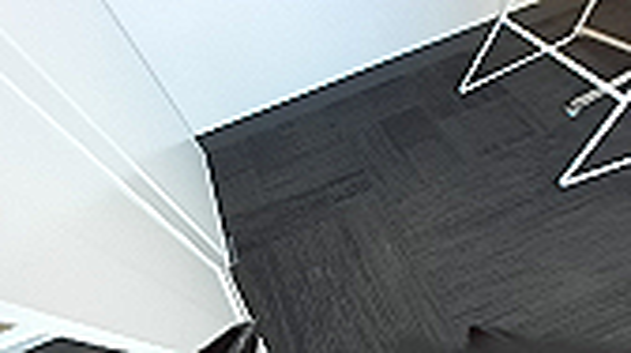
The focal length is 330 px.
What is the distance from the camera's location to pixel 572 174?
42.26 inches

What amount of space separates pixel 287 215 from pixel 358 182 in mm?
286

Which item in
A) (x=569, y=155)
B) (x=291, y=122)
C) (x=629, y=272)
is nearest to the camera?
(x=629, y=272)

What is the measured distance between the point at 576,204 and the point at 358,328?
782mm

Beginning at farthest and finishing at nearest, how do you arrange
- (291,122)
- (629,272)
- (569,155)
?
(291,122) → (569,155) → (629,272)

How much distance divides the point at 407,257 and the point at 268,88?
0.78 metres

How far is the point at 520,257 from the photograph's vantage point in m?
0.96

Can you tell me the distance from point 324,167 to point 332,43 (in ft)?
1.49

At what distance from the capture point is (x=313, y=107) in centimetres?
138.8

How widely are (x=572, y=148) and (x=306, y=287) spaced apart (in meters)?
1.03

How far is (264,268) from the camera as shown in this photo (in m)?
1.07

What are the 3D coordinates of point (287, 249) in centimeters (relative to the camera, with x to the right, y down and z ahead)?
(-6.4, 23.4, 109.4)

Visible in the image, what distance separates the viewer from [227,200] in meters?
1.25

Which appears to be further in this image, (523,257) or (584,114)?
(584,114)

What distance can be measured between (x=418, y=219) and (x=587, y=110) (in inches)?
30.89

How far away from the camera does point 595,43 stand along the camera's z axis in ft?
4.48

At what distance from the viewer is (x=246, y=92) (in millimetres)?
1215

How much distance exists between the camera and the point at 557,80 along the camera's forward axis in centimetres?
130.5

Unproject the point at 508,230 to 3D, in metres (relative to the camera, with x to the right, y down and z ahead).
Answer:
(0.625, 0.159, 1.009)

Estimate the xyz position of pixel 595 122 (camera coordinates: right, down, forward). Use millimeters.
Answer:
(1039, -207, 1170)

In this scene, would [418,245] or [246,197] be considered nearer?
[418,245]

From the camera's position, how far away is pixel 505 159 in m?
1.15

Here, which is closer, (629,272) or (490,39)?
(629,272)
